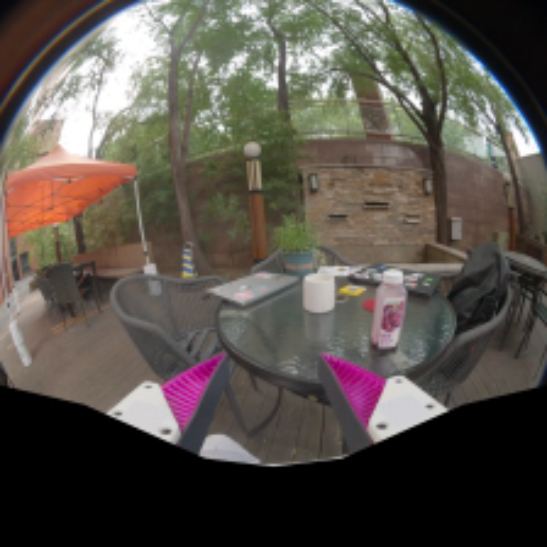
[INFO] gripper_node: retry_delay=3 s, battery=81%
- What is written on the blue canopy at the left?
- The canopy at the left is orange, not blue, and no writing can be made out on it.
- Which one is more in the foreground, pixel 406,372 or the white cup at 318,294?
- pixel 406,372
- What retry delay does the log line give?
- The log line gives a retry delay of 3 s.
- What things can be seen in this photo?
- There is a glass table with a white cup, a bottle, a laptop and a potted plant near it, along with patio chairs, a black bag, a canopy, trees, a lamp post and a stone wall.
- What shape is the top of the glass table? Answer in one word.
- Round
